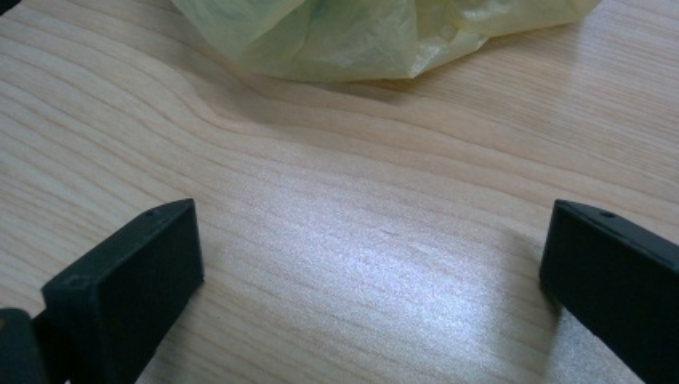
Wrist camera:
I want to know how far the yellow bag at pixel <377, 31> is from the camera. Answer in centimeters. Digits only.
11

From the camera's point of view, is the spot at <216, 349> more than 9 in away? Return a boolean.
False

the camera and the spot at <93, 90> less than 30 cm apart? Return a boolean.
True

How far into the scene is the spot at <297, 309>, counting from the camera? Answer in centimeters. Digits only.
10

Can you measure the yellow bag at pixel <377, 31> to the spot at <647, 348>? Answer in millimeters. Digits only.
103

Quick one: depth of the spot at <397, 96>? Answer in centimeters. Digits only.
13

